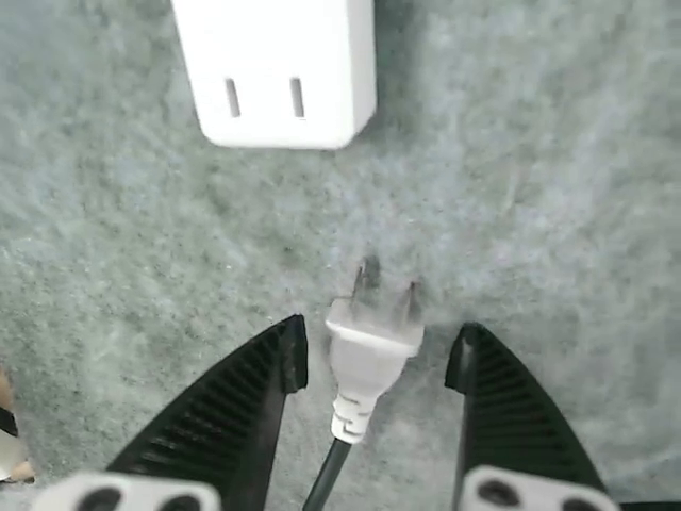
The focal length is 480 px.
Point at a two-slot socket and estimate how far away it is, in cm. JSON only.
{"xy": [280, 70], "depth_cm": 8.2}
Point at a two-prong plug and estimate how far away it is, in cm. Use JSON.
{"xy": [367, 346], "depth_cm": 12.5}
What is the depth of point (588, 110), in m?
0.089
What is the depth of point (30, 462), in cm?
22.6
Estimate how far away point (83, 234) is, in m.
0.139
